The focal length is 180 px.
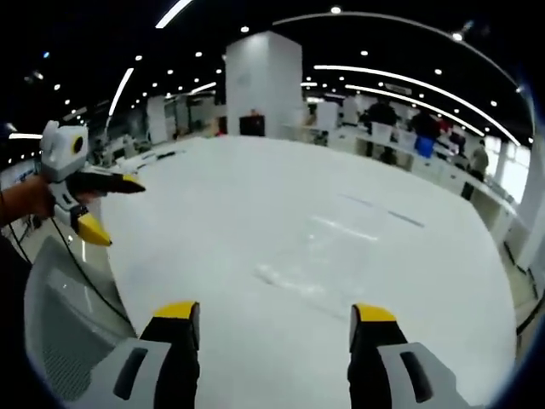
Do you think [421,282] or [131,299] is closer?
[131,299]

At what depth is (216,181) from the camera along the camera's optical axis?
58.4cm

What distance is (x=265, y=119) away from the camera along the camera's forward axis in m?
2.442

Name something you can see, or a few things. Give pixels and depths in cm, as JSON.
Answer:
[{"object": "bag", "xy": [311, 256], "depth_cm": 31.0}]

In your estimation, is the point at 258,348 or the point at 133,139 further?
the point at 133,139

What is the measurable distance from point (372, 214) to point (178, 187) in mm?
612

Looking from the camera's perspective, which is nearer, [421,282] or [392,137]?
[421,282]

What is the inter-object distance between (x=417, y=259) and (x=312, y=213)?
0.274m

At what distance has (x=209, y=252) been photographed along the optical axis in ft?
1.025

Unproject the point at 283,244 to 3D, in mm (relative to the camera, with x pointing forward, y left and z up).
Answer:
(334, -18, -49)

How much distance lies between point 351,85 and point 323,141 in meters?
3.169

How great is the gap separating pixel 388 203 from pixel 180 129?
19.726 ft

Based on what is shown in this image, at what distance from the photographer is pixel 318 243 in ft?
1.113

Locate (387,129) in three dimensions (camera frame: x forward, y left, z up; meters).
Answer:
(1.744, -1.457, 1.143)

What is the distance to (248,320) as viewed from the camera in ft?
0.685

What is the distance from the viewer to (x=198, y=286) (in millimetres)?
249

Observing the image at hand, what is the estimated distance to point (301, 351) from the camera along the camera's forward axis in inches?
6.81

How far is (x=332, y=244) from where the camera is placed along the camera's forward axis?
0.336 meters
